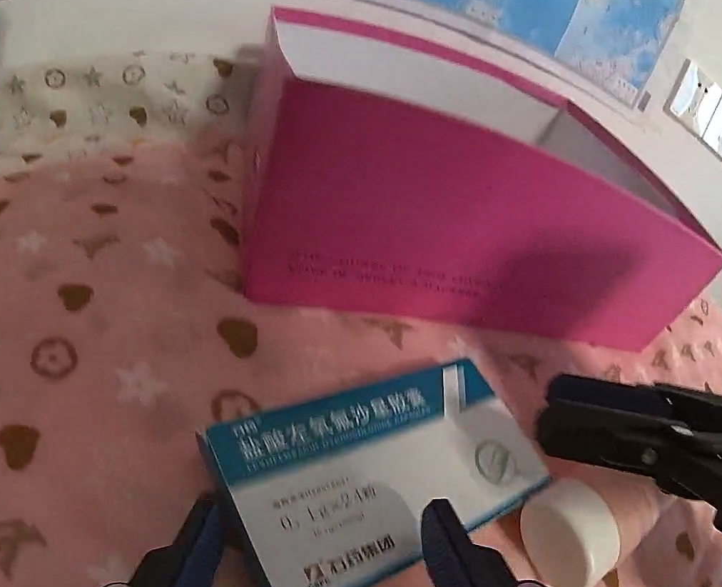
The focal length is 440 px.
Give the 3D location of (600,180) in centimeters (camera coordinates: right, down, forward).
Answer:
(10.7, -5.6, 17.4)

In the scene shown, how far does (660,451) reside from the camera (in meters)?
0.104

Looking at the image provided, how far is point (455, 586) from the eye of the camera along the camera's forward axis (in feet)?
0.256

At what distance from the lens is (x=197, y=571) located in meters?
0.078

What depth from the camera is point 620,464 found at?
11.3 centimetres

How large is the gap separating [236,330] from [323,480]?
0.082 metres

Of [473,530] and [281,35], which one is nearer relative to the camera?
[473,530]

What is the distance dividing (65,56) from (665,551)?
564 mm

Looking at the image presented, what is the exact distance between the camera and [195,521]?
0.089m

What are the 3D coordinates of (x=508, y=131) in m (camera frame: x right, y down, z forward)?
(0.148, -0.169, 0.408)

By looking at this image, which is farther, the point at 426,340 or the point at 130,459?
the point at 426,340

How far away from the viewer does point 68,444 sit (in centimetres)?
12.1

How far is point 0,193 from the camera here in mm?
216

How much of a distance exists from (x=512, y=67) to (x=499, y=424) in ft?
1.258

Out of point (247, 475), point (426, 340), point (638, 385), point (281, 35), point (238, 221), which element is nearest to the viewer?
point (247, 475)

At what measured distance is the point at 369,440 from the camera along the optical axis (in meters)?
0.141

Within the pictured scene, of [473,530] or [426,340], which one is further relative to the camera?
[426,340]

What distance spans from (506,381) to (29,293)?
0.779 feet

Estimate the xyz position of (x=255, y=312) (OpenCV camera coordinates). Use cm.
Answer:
(-4.7, 0.8, 19.4)

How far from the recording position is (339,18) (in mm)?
314

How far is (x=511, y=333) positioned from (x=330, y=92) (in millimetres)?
169

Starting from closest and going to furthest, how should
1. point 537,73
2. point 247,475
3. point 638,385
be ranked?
point 247,475, point 638,385, point 537,73

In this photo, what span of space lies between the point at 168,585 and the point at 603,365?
0.910 ft
